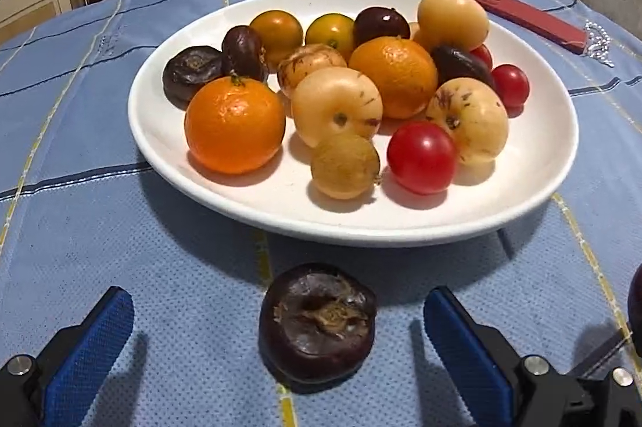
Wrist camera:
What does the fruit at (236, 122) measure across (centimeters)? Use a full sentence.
The true width of the fruit at (236, 122) is 4.3 centimetres.

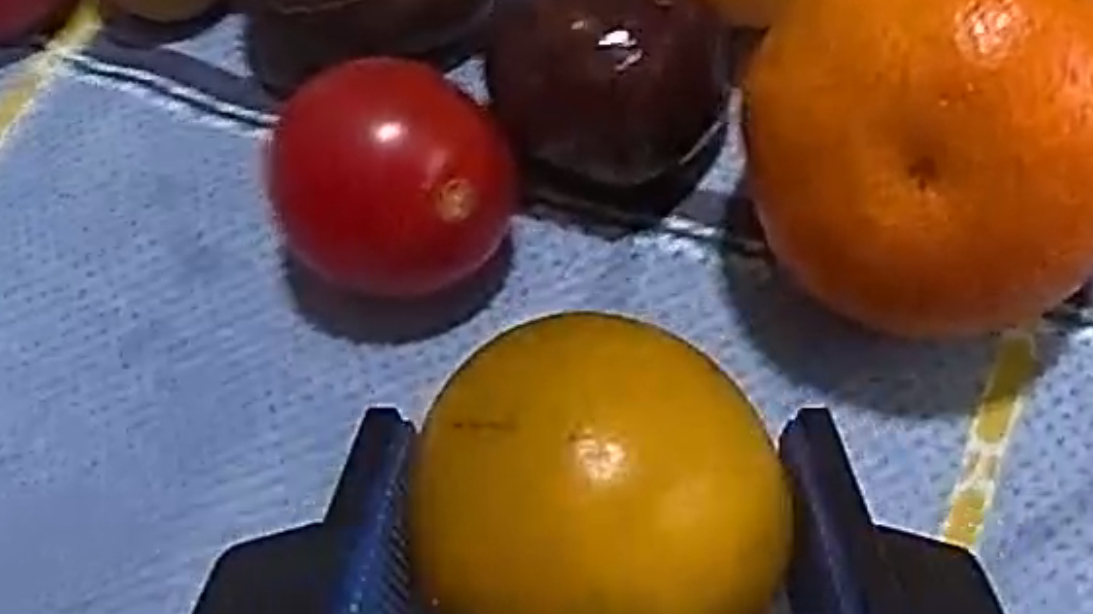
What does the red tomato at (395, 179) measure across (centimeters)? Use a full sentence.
The true width of the red tomato at (395, 179) is 3.0 centimetres.

